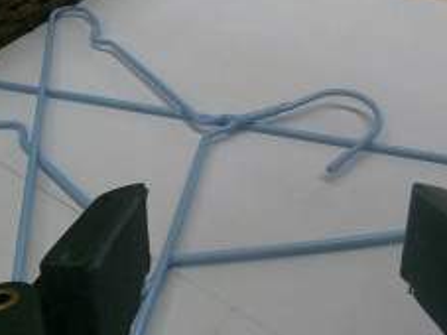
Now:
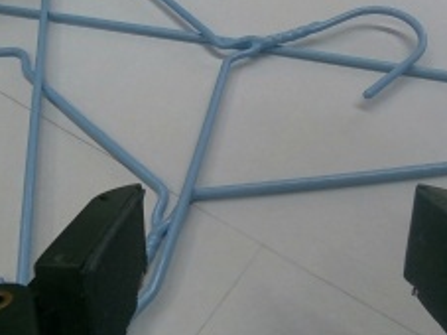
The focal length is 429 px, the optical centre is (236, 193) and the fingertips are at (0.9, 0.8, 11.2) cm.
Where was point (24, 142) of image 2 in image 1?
[18, 210]
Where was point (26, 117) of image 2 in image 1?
[21, 186]
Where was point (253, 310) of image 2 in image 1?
out of view
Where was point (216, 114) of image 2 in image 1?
[195, 185]
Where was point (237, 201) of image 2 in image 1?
[211, 267]
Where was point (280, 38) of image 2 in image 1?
[254, 116]
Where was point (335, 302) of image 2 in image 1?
out of view
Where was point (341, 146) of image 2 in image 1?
[307, 216]
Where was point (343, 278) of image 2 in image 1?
out of view
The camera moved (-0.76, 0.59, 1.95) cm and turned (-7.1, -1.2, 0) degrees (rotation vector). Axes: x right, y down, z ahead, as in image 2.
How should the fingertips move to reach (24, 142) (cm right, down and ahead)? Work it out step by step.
Same point in image 1: (18, 210)
Lens distortion: small
Without the rotation = (18, 210) rotated by (7.1, 1.2, 0) degrees = (29, 157)
Parallax in y = 157 - 142 = 15 px
Pixels from centre = 157 - 193 = -36 px
Depth = (focal length * move down - pixels from centre * move ahead) / parallax = (429 * 0.59 - (-36) * 1.95) / 15 = (253.11 - (-70.2)) / 15 = 323.31 / 15 = 21.6 cm
Right of the camera = (x - centre x) * depth / focal length = (24 - 236) * 21.6 / 429 = -10.7 cm
Down from the camera = (y - centre y) * depth / focal length = (142 - 193) * 21.6 / 429 = -2.6 cm
From the fingertips = (right, down, depth) - fingertips = (-10.7, -2.6, 21.6) - (0.9, 0.8, 11.2) = (-11.6, -3.4, 10.4) cm
Would the fingertips close on that exact spot? no
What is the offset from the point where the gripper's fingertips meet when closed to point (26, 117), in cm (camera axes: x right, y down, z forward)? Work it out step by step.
Same point in image 1: (21, 186)
Lens distortion: small
Without the rotation = (21, 186) rotated by (7.1, 1.2, 0) degrees = (30, 133)
Parallax in y = 133 - 117 = 16 px
Pixels from centre = 133 - 193 = -60 px
Depth = (focal length * move down - pixels from centre * move ahead) / parallax = (429 * 0.59 - (-60) * 1.95) / 16 = (253.11 - (-117)) / 16 = 370.11 / 16 = 23.1 cm
Right of the camera = (x - centre x) * depth / focal length = (26 - 236) * 23.1 / 429 = -11.3 cm
Down from the camera = (y - centre y) * depth / focal length = (117 - 193) * 23.1 / 429 = -4.1 cm
From the fingertips = (right, down, depth) - fingertips = (-11.3, -4.1, 23.1) - (0.9, 0.8, 11.2) = (-12.2, -4.9, 11.9) cm
Would the fingertips close on that exact spot? no
